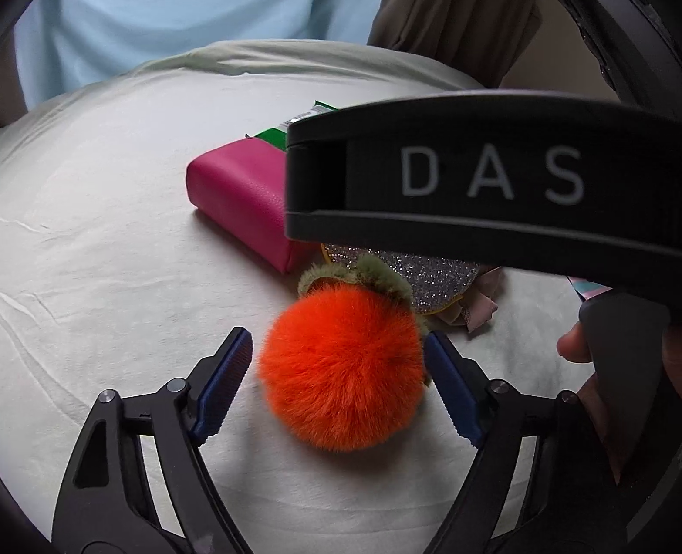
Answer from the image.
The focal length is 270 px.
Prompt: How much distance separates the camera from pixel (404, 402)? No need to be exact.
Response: I'd say 9 cm.

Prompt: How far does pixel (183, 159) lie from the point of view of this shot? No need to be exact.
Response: The depth is 19 cm.

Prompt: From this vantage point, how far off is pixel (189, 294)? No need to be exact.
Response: 13 cm from the camera.

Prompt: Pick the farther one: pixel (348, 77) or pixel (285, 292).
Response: Pixel (348, 77) is further away.

